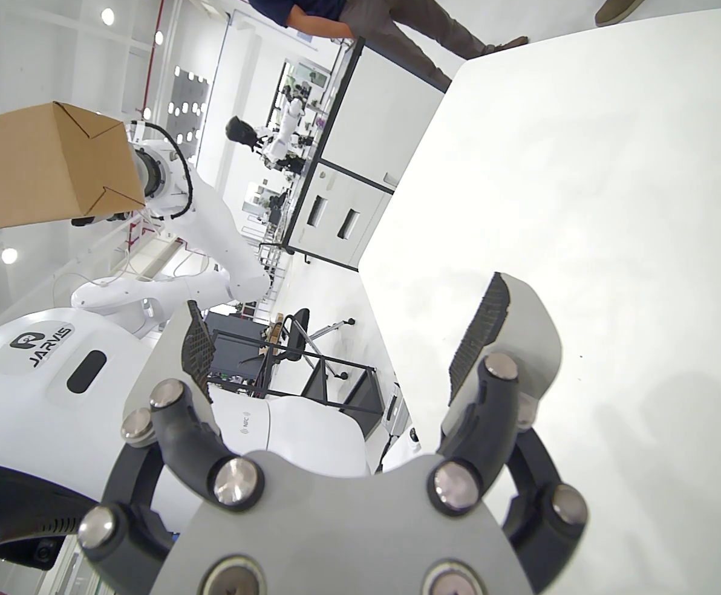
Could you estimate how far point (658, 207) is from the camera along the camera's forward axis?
9.57 inches

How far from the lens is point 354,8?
1168mm

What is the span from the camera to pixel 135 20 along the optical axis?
417.2 centimetres

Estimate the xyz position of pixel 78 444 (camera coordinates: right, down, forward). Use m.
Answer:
(-0.319, 0.167, 0.306)

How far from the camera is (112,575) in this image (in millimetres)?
51

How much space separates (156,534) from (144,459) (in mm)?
17

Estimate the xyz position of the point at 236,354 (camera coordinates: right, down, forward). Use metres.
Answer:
(-1.558, 0.719, 3.597)

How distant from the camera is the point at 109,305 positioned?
1.643 ft

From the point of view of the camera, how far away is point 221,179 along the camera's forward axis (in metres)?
5.768

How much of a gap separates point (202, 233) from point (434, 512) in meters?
0.571

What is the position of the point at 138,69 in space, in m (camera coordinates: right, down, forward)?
(-3.934, -4.010, 4.584)

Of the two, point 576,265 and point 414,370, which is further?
point 414,370

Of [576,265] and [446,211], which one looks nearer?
[576,265]

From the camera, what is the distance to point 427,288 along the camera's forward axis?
1.782ft

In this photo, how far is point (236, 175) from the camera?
5467 mm

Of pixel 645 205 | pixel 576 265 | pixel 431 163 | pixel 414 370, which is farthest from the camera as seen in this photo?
pixel 431 163

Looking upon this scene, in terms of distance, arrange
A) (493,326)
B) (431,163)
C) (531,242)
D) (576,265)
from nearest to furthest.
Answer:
1. (493,326)
2. (576,265)
3. (531,242)
4. (431,163)

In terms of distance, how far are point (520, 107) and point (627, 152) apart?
0.231 metres

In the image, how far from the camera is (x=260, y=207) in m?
5.617

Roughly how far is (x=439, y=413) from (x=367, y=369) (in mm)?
1521

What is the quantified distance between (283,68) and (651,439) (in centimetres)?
698.9

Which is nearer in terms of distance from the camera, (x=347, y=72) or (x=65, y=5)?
(x=347, y=72)

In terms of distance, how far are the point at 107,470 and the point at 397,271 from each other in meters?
0.577
